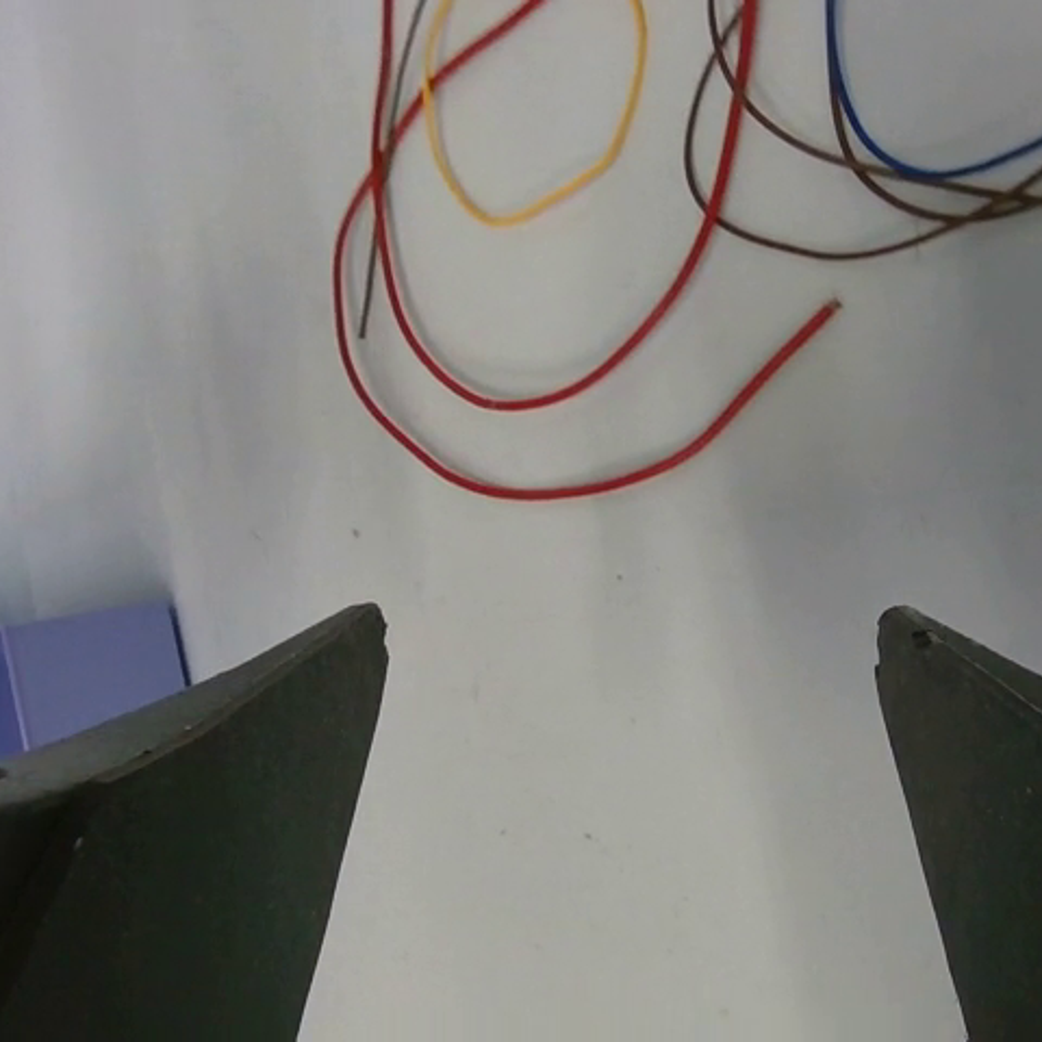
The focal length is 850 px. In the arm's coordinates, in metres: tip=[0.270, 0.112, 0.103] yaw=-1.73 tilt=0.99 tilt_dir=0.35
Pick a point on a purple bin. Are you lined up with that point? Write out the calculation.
Purple bin: at (57, 678)
Where the gripper would land, going straight down: (831, 572)
Error right in the image: about -0.331 m
Error up in the image: about -0.063 m
Image right, in the arm's axes = (cos(yaw), sin(yaw)) = (cos(-1.73), sin(-1.73)) = (-0.159, -0.987)
Image up, in the arm's axes = (-sin(yaw), cos(yaw)) = (0.987, -0.159)
Move = error right * image right + error up * image up = -0.331 * (-0.159, -0.987) + (-0.063) * (0.987, -0.159) = (-0.010, 0.337) m
Goal = tip + move = (0.270, 0.112) + (-0.010, 0.337) = (0.260, 0.449) m
Distance to move = sqrt((-0.010)^2 + 0.337^2) = 0.337 m
Lined up (within 0.02 m)? 0.337 >= 0.02, so no
